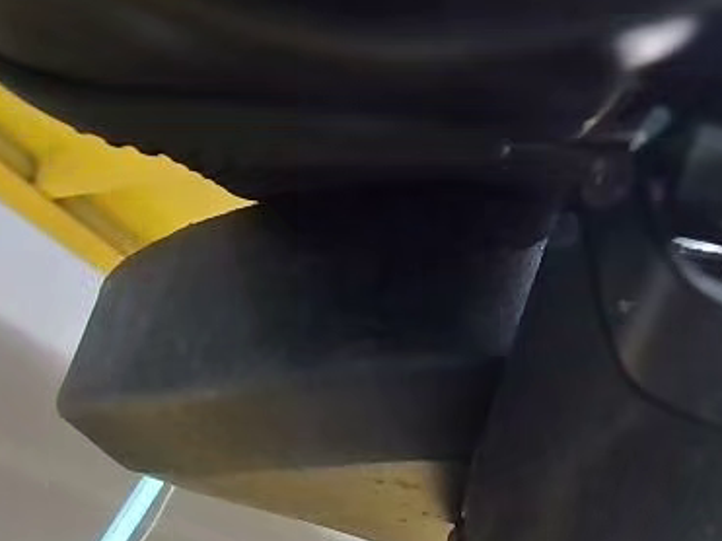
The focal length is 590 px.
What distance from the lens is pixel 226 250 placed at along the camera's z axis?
101 mm

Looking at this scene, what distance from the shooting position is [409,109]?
2.43 inches

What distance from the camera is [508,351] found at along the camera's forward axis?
0.068 m

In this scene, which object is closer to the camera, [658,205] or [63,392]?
[658,205]

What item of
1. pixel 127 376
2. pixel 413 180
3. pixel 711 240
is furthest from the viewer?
pixel 127 376

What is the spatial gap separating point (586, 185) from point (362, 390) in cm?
4.0

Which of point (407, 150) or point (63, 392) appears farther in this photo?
point (63, 392)

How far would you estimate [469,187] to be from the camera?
75mm

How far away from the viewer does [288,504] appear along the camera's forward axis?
0.352ft

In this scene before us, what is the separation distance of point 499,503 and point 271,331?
0.041 metres

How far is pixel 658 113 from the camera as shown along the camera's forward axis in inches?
2.03

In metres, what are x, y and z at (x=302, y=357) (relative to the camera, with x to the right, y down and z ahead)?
(-0.008, 0.012, 0.083)

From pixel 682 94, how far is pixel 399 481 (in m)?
0.064

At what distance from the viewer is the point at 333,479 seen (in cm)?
9.0

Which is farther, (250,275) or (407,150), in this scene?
(250,275)

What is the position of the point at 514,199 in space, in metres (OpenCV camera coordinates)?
(0.019, -0.009, 0.072)

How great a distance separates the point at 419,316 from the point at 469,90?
0.031 meters

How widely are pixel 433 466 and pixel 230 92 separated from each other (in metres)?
0.054

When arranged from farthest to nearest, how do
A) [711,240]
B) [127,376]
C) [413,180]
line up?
[127,376], [413,180], [711,240]

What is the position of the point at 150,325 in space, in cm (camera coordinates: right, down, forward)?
(-3.5, 1.0, 10.7)

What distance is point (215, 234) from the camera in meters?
0.107

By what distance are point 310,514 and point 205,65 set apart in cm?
8.1

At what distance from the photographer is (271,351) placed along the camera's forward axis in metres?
0.087
